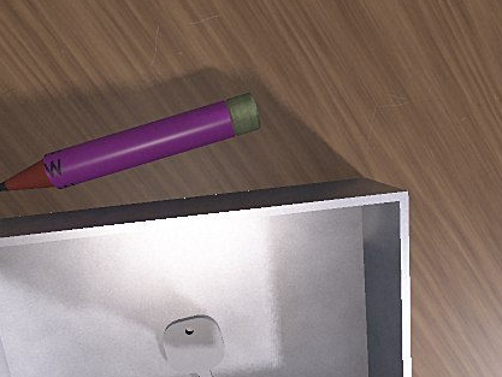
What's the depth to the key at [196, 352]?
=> 18.3 cm
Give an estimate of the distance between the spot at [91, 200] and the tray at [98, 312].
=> 5.3 cm
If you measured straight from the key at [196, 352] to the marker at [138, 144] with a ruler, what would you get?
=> 10.1 cm
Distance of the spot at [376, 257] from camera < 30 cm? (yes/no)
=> Yes
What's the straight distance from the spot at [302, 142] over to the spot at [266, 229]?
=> 4.3 cm
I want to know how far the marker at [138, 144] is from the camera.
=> 16.0 cm
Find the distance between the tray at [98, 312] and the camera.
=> 18.1 cm
